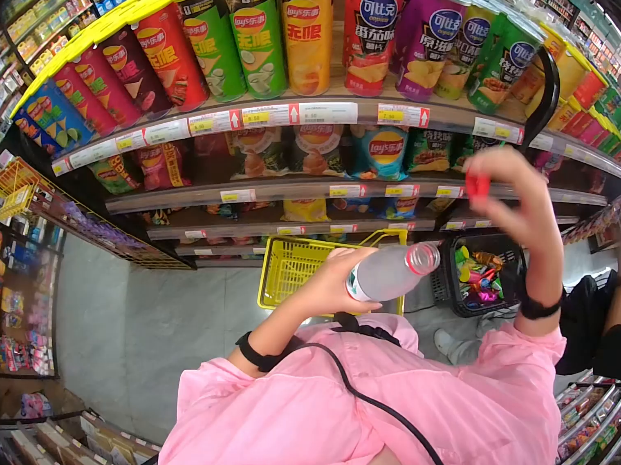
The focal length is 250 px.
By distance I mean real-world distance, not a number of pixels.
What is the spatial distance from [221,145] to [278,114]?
28.9 cm

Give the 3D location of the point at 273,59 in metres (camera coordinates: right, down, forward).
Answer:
(-0.053, -0.245, 0.293)

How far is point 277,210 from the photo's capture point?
87.6cm

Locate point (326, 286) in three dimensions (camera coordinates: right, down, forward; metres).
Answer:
(0.021, 0.072, 0.328)

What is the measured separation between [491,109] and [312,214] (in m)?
0.626

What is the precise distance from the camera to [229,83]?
1.104ft

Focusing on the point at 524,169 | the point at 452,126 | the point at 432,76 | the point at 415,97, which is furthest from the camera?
the point at 452,126

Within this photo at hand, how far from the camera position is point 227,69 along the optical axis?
0.310m

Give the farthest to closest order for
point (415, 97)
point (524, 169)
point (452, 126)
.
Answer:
point (452, 126) → point (415, 97) → point (524, 169)

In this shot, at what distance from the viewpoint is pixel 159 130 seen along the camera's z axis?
375mm

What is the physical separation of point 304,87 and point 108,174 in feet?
1.941

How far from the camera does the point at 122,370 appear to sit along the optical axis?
1.219m

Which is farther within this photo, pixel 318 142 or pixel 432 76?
pixel 318 142

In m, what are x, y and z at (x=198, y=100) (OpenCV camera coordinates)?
(-0.195, -0.230, 0.364)

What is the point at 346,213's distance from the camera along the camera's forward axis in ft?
2.856

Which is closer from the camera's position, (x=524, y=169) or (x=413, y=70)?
(x=524, y=169)

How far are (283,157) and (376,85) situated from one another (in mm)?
311

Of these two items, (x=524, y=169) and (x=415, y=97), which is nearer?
(x=524, y=169)

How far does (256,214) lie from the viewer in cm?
88.8

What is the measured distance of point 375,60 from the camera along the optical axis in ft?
0.956

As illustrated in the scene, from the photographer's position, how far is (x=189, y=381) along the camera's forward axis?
292 millimetres

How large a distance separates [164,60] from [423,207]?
87.2 cm

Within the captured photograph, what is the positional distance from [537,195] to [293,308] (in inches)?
12.51
